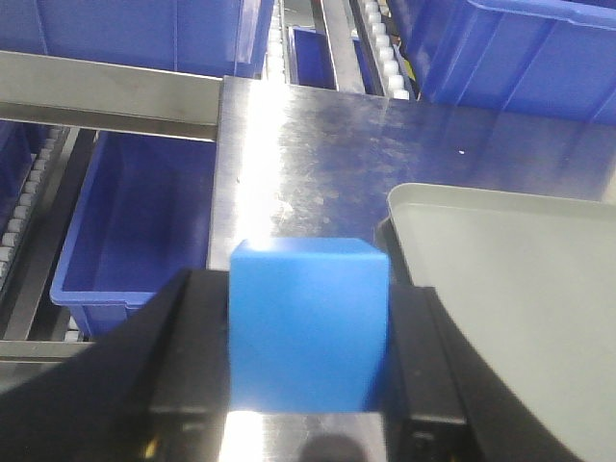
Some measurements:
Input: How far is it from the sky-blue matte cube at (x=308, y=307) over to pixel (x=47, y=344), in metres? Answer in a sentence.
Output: Measured point to point, the sky-blue matte cube at (x=308, y=307) and pixel (x=47, y=344) are 0.915 m apart.
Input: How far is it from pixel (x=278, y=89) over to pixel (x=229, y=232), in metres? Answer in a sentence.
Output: Measured point to point, pixel (x=278, y=89) and pixel (x=229, y=232) are 0.237 m apart.
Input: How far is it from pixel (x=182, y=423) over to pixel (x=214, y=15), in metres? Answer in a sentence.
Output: Measured point to point, pixel (x=182, y=423) and pixel (x=214, y=15) are 0.483 m apart.
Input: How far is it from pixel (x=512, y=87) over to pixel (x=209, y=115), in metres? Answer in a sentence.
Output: Measured point to point, pixel (x=512, y=87) and pixel (x=209, y=115) are 0.365 m apart.
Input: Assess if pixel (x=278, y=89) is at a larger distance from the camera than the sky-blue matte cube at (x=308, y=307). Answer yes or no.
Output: yes
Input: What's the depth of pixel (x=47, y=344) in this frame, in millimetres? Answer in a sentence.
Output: The z-distance from the camera to pixel (x=47, y=344) is 861 mm.
